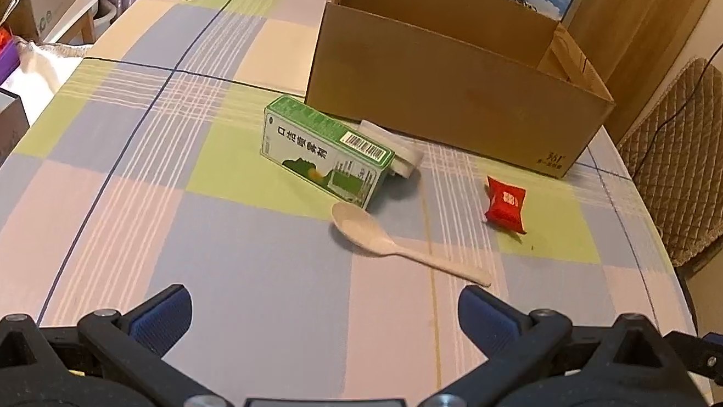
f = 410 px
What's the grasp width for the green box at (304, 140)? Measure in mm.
~60 millimeters
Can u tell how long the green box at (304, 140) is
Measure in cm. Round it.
~12 centimeters
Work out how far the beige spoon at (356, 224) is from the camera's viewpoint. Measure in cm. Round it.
~34 centimeters
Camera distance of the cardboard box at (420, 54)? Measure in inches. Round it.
~15 inches
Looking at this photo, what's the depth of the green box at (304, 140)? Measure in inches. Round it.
~14 inches
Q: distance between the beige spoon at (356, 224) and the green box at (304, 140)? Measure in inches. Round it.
~3 inches
